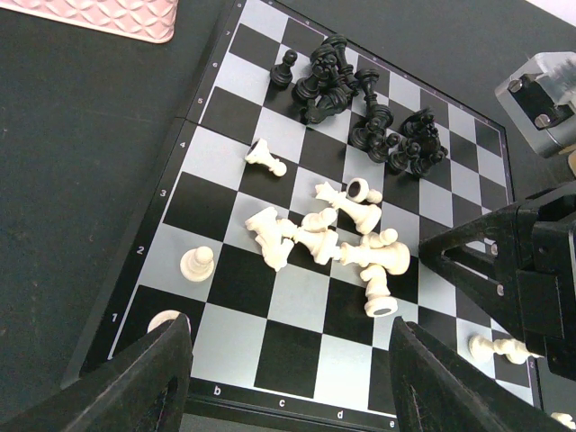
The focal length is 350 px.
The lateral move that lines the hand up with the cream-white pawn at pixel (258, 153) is 2.0cm left.
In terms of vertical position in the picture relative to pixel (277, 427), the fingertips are further up.
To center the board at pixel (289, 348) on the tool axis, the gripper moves 0.1cm left and 6.3cm down.
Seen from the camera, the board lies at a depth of 17.5cm.
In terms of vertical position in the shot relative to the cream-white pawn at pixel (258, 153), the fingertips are further down.
